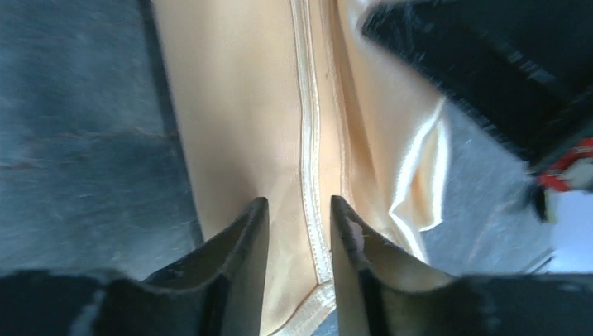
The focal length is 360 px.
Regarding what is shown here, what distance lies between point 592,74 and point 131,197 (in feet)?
0.529

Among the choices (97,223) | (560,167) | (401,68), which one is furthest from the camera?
(401,68)

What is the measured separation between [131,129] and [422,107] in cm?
11.9

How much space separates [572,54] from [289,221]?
0.128 meters

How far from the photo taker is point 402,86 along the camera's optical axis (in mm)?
157

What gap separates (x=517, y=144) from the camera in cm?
12.1

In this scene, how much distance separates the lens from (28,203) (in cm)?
11.3

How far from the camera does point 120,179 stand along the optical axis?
5.12 inches

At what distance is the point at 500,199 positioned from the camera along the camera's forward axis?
0.395m

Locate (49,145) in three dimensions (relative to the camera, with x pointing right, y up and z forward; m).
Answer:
(-0.078, 0.007, 0.114)

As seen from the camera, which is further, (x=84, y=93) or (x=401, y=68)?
(x=401, y=68)

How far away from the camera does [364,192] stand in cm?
19.6

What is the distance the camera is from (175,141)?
0.140 m

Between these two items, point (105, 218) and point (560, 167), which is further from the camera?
point (105, 218)

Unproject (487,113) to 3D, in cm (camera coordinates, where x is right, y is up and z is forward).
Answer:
(6.9, 2.0, 12.7)

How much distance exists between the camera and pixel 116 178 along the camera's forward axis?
12.9 cm

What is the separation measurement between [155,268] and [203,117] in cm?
6.4

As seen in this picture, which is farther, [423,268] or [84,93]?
[84,93]

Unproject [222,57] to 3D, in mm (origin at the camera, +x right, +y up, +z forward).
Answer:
(-29, 43, 139)

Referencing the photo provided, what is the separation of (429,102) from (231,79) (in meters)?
0.085

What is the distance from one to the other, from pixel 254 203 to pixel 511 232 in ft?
1.410

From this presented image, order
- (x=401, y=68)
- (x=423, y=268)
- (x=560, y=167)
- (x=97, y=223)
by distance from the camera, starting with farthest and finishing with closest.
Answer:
1. (x=401, y=68)
2. (x=97, y=223)
3. (x=560, y=167)
4. (x=423, y=268)

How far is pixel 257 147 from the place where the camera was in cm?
15.7
